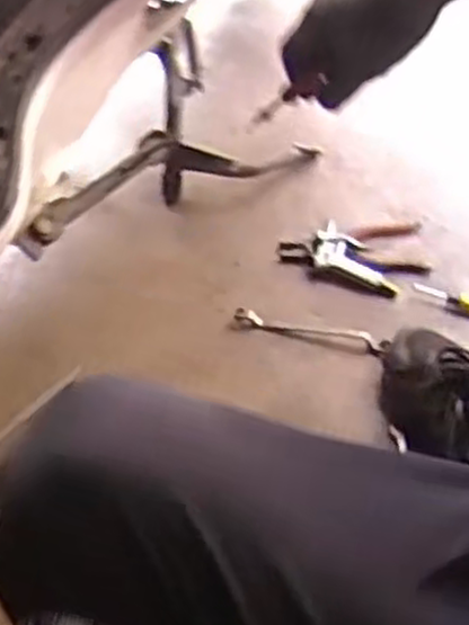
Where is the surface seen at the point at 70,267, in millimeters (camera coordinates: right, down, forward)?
(-219, -57, 1102)

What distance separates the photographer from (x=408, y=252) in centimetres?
116.4

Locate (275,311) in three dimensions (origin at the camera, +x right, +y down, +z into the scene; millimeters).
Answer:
(52, 2, 1063)

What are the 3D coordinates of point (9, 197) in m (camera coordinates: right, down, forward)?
(-0.188, -0.093, 0.696)

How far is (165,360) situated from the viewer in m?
1.01

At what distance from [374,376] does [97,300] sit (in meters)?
0.37

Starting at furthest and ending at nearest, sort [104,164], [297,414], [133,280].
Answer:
[104,164] → [133,280] → [297,414]

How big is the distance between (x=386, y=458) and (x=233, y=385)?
0.58 m

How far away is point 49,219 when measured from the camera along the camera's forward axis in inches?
34.49

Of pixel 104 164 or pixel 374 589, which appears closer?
pixel 374 589

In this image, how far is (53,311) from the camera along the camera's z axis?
1.04 m

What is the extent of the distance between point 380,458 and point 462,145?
0.92 meters

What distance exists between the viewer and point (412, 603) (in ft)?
1.19

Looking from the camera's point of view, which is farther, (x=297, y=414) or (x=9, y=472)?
(x=297, y=414)

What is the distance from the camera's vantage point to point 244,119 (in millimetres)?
1368

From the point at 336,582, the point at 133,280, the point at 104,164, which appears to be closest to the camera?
the point at 336,582

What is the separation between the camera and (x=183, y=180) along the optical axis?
4.016ft

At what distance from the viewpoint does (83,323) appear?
3.405ft

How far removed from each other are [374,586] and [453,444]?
0.50 metres

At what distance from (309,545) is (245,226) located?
0.84 meters

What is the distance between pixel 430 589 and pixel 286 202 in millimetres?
886

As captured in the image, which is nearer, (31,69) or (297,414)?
(31,69)

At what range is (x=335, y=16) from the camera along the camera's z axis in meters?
0.58
